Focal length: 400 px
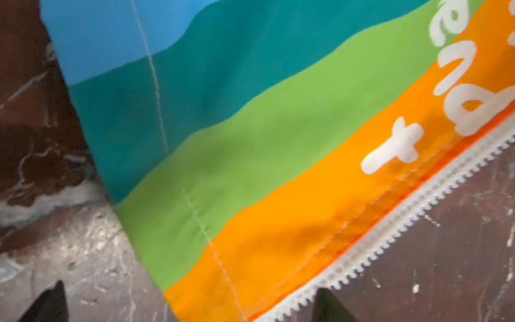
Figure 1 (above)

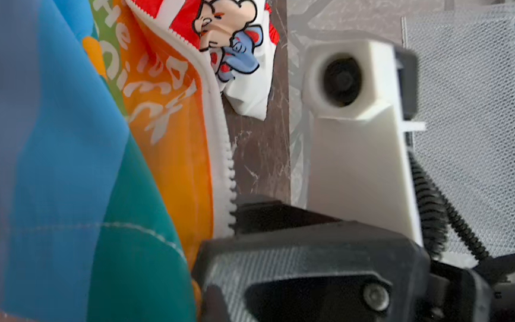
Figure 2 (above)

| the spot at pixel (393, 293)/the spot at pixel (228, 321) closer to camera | spot at pixel (228, 321) |
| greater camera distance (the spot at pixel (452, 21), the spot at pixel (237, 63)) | spot at pixel (452, 21) |
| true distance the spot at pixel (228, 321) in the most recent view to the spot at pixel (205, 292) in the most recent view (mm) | 9 |
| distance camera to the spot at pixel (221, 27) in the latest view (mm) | 387 |
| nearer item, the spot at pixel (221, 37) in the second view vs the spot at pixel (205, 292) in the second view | spot at pixel (205, 292) in the second view |
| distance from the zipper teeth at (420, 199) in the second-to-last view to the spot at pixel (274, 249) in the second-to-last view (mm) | 65 |
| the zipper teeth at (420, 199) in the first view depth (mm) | 178 |
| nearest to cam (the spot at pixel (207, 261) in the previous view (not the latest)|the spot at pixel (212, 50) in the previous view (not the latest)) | spot at pixel (212, 50) in the previous view (not the latest) |
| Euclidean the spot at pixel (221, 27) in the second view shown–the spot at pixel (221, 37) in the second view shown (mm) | 10 |
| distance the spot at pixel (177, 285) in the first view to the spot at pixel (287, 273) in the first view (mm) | 45 |
